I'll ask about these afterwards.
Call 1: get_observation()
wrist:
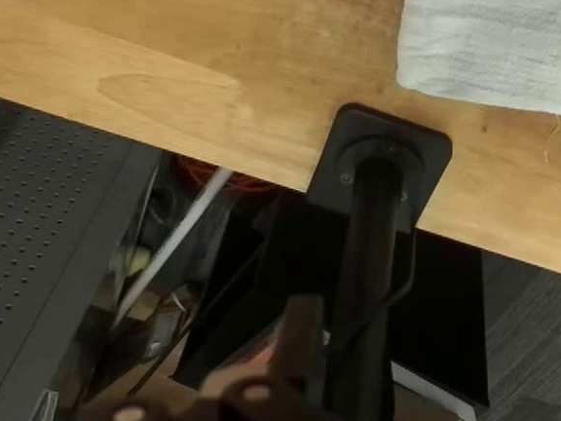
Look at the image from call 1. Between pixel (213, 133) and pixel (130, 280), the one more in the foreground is pixel (213, 133).
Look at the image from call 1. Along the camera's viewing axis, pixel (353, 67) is 417mm out.
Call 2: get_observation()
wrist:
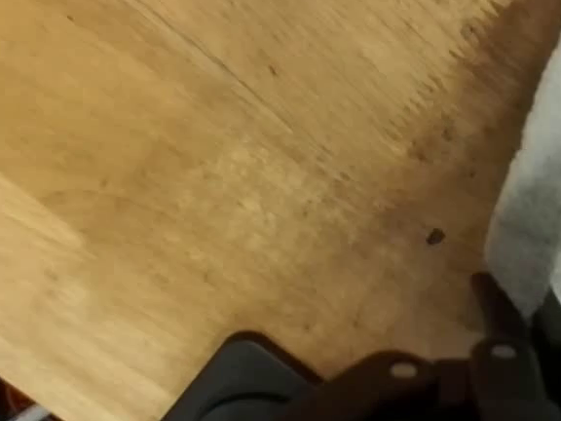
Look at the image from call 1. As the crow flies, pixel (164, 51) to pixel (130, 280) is 1609mm.
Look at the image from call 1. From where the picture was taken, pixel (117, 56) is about 446mm away.
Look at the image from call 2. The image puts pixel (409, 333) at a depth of 251mm.
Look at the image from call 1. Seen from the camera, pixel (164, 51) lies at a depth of 438mm.
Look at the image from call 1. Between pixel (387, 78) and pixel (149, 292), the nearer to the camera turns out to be pixel (387, 78).
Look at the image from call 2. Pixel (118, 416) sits 289mm from the camera.
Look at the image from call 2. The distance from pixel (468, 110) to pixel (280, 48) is 64mm.
